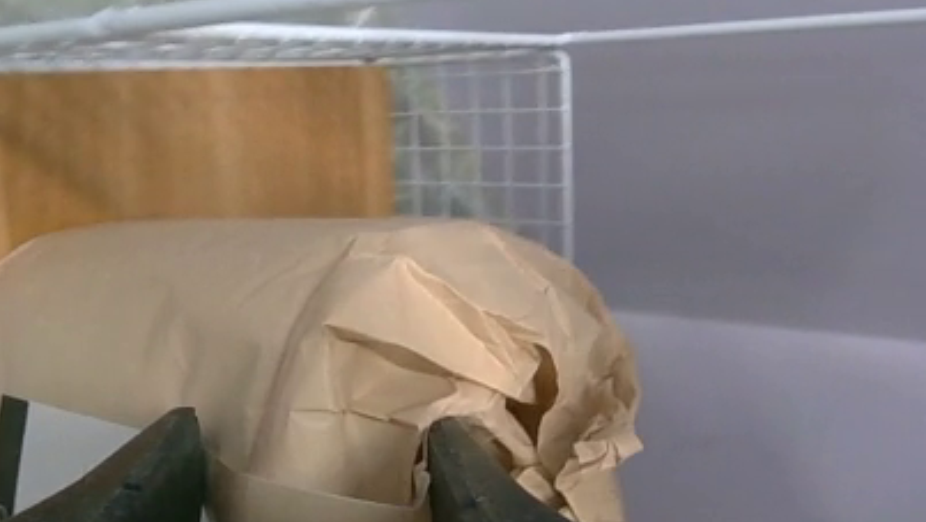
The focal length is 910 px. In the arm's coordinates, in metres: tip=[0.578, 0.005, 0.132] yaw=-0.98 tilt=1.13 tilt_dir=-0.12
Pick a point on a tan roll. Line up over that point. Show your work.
Tan roll: at (345, 325)
Where the gripper would land: (306, 431)
Gap right in the image ≈ -0.004 m
Gap up in the image ≈ 0.019 m
Image right, in the arm's axes = (cos(yaw), sin(yaw)) = (cos(-0.98), sin(-0.98)) = (0.557, -0.830)
Image up, in the arm's axes = (-sin(yaw), cos(yaw)) = (0.830, 0.557)
Move = gap right * image right + gap up * image up = -0.004 * (0.557, -0.830) + 0.019 * (0.830, 0.557) = (0.014, 0.014) m
Goal = tip + move = (0.578, 0.005) + (0.014, 0.014) = (0.592, 0.019) m
Length of the move = sqrt(0.014^2 + 0.014^2) = 0.01980 m
Lined up before moving (within 0.02 m)? 0.01980 < 0.02, so yes
